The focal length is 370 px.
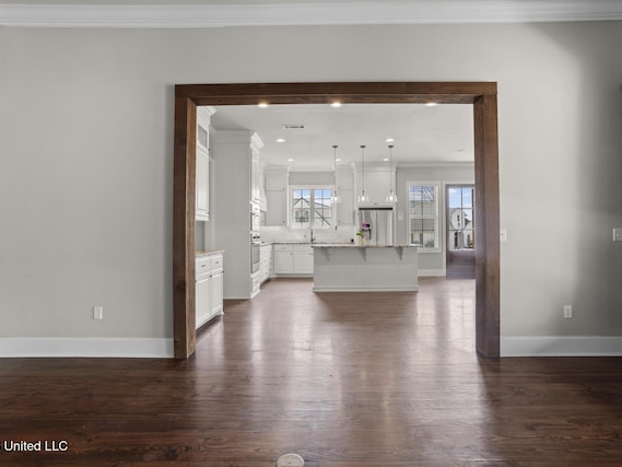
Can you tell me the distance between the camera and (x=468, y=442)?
183 cm

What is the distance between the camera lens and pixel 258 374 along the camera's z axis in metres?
2.81

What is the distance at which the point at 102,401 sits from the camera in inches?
93.2

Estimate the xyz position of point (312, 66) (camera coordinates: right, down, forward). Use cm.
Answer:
(1, -146, 326)

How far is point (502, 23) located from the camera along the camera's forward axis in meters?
3.18

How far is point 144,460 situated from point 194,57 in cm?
303

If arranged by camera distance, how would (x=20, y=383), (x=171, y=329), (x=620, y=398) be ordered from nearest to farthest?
(x=620, y=398) < (x=20, y=383) < (x=171, y=329)

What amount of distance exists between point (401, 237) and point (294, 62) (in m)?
6.83

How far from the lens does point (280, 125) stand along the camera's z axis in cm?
611

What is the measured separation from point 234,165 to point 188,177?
126 inches

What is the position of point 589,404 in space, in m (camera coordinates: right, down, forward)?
(1.69, 1.03, 2.22)

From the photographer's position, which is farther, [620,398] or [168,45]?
[168,45]

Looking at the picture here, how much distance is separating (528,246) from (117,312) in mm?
3600

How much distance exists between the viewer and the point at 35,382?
271 centimetres

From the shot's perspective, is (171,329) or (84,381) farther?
(171,329)

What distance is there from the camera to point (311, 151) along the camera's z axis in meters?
8.11

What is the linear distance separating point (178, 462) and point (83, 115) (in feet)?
9.69

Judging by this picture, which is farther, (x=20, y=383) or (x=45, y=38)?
(x=45, y=38)

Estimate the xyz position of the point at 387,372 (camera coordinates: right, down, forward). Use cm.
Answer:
(58, 105, 281)

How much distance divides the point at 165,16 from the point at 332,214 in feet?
23.3

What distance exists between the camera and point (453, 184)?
945 centimetres

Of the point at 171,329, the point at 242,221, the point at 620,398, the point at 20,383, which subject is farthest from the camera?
the point at 242,221

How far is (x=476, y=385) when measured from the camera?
2.53 metres
